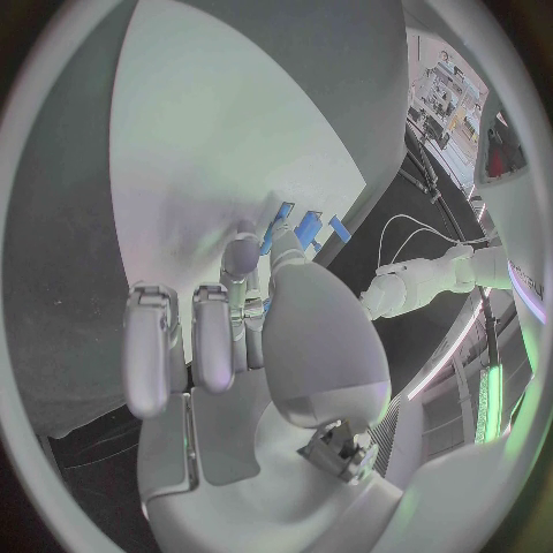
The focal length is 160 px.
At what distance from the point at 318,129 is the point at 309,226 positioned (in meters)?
0.08

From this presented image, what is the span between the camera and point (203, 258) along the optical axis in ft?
0.40

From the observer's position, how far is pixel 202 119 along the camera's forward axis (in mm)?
56

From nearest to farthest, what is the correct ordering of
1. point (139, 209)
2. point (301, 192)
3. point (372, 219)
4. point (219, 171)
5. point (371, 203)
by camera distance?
point (139, 209) < point (219, 171) < point (301, 192) < point (371, 203) < point (372, 219)

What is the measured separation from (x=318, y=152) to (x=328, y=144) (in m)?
0.02

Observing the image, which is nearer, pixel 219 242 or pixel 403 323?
pixel 219 242

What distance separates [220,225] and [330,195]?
163mm

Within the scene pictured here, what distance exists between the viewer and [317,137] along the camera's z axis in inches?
4.42

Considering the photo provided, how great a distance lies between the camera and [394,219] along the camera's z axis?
55.0cm

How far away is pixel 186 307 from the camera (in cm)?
15.1

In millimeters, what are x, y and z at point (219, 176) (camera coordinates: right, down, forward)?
(-31, -48, 85)

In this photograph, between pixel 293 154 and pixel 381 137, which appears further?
pixel 381 137

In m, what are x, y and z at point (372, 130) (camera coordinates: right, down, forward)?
(0.146, -0.166, 0.156)

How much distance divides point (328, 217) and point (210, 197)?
0.725 feet

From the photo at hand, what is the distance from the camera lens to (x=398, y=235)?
1.850ft

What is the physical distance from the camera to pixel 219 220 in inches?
4.26

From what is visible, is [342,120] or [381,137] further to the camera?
[381,137]

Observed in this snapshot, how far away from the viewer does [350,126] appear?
0.13m

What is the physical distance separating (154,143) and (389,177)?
26.53 inches

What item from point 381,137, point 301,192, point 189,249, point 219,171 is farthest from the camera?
point 381,137

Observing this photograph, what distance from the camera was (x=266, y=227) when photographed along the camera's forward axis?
0.504ft

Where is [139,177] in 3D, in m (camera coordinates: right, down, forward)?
(-0.062, -0.037, 0.053)
